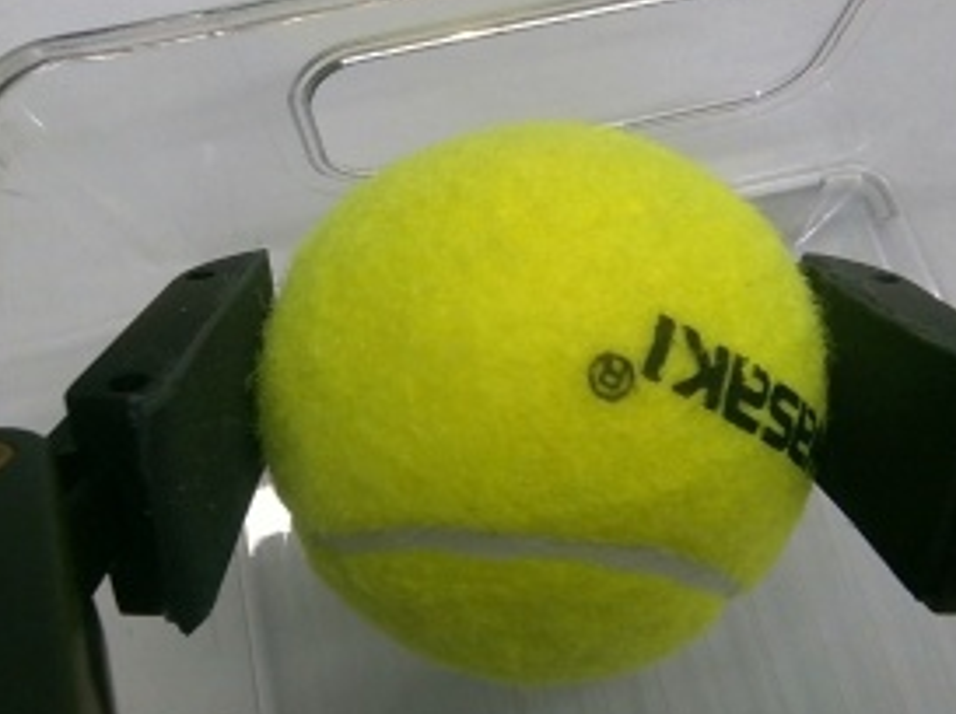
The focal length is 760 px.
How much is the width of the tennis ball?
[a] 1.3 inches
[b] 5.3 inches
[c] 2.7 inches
c
